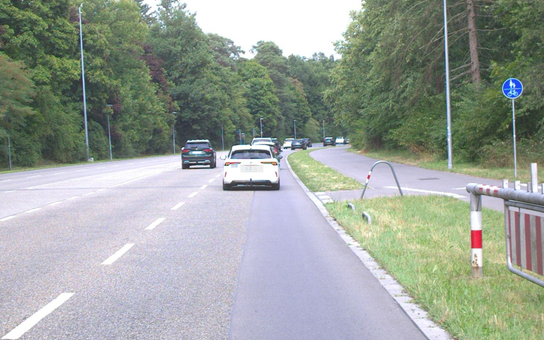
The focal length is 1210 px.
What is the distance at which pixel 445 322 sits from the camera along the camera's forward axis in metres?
10.1

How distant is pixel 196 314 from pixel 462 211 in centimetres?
1348

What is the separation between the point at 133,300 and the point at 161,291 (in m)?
0.84

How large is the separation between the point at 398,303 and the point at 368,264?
371cm

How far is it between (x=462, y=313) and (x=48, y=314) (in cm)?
373

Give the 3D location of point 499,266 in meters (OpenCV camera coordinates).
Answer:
(2.71, 1.14, 14.47)

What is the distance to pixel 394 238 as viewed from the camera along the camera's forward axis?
60.2ft

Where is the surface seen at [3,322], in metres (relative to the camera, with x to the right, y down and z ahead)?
(-2.37, 1.33, 10.61)

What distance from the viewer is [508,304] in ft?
37.3

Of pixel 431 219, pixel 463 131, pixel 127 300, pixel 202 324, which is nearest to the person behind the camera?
pixel 202 324

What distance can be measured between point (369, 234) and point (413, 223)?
2.55 meters

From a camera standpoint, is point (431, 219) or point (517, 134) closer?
point (431, 219)

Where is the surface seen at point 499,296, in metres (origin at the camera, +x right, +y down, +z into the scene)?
(2.18, 1.21, 11.65)

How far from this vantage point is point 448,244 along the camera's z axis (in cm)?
1708

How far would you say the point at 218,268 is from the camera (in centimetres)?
1502

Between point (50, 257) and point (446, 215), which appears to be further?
point (446, 215)

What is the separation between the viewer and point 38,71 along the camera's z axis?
3113 inches

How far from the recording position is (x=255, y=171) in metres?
36.3

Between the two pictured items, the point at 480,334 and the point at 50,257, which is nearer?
the point at 480,334

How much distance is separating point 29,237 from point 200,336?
35.9 ft

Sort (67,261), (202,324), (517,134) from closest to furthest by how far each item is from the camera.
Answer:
(202,324) < (67,261) < (517,134)

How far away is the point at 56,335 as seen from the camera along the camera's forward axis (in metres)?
9.81

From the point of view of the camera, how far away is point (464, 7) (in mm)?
58611
